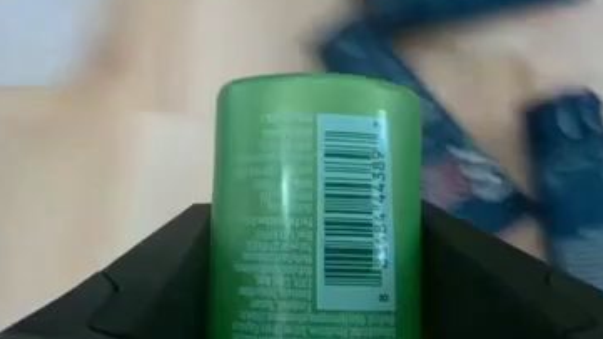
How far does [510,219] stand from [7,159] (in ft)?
0.676

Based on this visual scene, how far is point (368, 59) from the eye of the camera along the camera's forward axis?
21.0 centimetres

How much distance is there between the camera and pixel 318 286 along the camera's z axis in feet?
0.263

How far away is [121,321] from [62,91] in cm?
20.3

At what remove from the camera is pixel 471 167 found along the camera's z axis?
209mm

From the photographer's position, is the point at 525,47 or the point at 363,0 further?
the point at 525,47

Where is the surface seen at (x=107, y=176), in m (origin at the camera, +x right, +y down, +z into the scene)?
(-0.081, 0.003, 0.221)

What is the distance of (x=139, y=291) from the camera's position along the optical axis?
0.068 m

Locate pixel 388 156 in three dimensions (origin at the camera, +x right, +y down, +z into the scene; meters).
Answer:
(0.014, -0.002, 0.088)

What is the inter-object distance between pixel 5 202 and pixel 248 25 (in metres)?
0.130

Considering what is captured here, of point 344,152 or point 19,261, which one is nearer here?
point 344,152

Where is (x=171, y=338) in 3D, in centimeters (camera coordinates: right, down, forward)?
(-1.8, 2.2, 7.3)

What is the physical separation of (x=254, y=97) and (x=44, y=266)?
0.161 meters

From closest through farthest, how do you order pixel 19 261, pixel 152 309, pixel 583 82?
1. pixel 152 309
2. pixel 19 261
3. pixel 583 82

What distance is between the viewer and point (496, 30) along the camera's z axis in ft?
0.802

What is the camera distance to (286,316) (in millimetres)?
79

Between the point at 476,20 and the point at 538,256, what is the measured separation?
0.106 meters

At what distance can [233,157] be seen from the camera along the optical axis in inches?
3.42

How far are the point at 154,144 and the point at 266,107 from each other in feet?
0.496

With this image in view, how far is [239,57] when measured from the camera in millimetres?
241

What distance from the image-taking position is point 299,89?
0.086 m

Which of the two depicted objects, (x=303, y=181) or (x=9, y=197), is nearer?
(x=303, y=181)

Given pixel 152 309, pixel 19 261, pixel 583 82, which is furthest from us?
pixel 583 82
